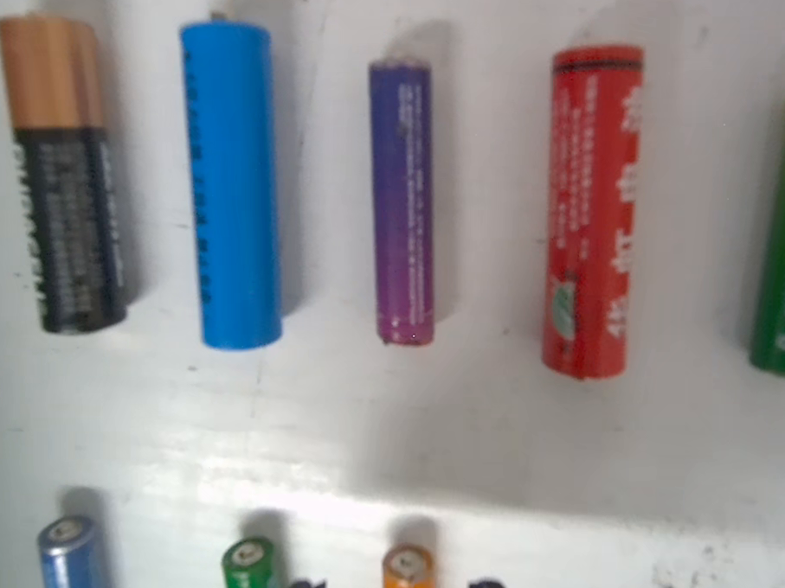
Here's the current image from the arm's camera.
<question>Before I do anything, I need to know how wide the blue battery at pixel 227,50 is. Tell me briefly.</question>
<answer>Somewhere near 1.3cm.</answer>
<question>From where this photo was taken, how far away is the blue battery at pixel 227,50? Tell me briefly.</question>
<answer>Looks like 8.7cm.</answer>
